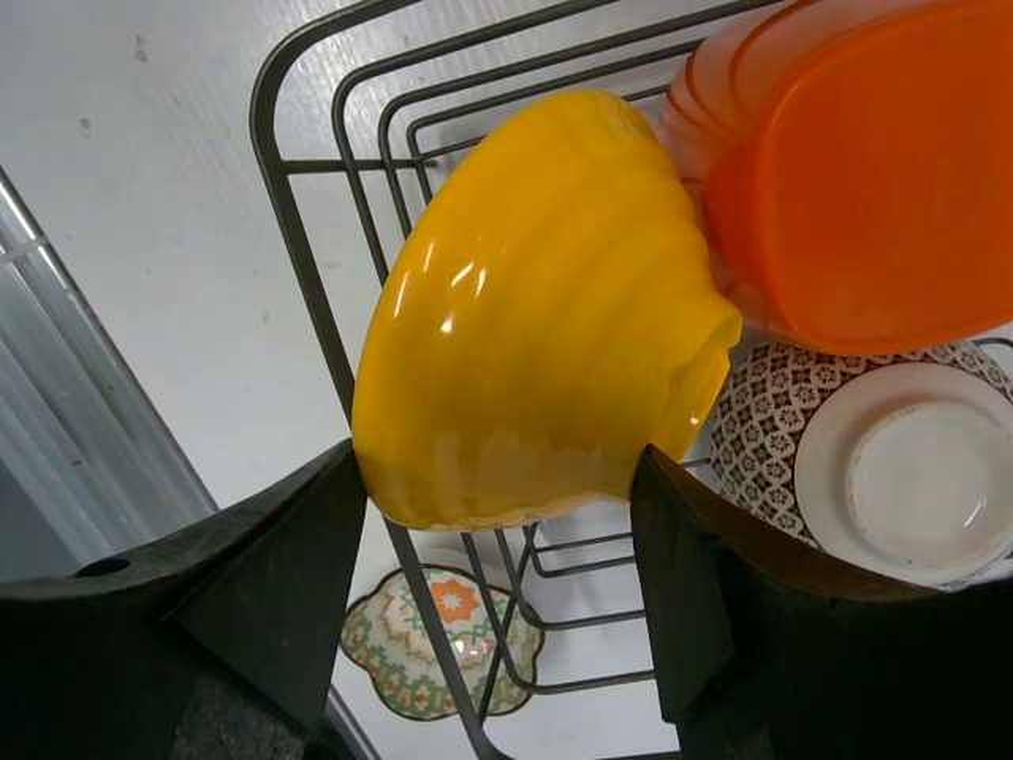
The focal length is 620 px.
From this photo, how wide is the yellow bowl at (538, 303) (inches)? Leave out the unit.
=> 3.4
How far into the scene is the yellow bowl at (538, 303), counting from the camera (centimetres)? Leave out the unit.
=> 12.3
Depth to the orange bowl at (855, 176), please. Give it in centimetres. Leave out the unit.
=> 15.1
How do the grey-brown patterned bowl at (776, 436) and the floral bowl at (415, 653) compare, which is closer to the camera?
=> grey-brown patterned bowl
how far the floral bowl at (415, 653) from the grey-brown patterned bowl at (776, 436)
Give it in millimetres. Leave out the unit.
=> 224
